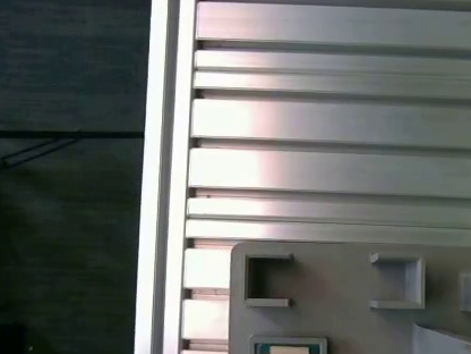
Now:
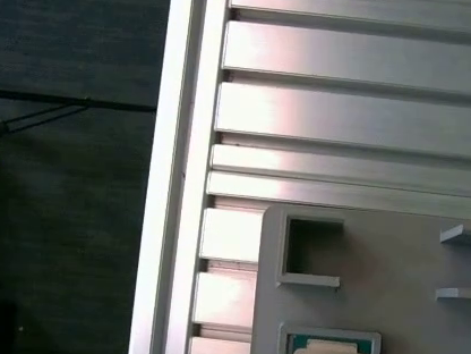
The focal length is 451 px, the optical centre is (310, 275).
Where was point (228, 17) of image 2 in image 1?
[193, 96]
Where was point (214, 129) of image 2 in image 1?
[188, 186]
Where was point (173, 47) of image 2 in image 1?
[152, 123]
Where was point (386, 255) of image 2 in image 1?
[329, 277]
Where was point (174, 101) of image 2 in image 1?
[156, 166]
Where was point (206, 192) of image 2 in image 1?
[186, 236]
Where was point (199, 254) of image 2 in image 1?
[184, 285]
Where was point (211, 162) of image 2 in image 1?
[187, 212]
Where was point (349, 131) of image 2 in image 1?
[294, 180]
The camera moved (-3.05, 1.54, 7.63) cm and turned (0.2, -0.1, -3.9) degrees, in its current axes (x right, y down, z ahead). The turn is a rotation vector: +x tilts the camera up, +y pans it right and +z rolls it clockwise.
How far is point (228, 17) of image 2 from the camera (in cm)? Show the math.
Same point in image 1: (193, 96)
Lens distortion: small
With the camera's turn undone = (193, 96) rotated by (-0.2, 0.1, 3.9) degrees = (206, 90)
Parallax in y = 90 − 17 = 73 px
Pixels from centre = 90 − 275 = -185 px
Depth = (focal length × move down − pixels from centre × move ahead) ÷ parallax = (451 × 1.54 − (-185) × 7.63) ÷ 73 = (694.54 − (-1411.55)) ÷ 73 = 2106.09 ÷ 73 = 28.9 cm
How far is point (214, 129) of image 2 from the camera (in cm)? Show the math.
Same point in image 1: (188, 186)
Lens distortion: small
With the camera's turn undone = (188, 186) rotated by (-0.2, 0.1, 3.9) degrees = (195, 180)
Parallax in y = 180 − 129 = 51 px
Pixels from centre = 180 − 275 = -95 px
Depth = (focal length × move down − pixels from centre × move ahead) ÷ parallax = (451 × 1.54 − (-95) × 7.63) ÷ 51 = (694.54 − (-724.85)) ÷ 51 = 1419.39 ÷ 51 = 27.8 cm
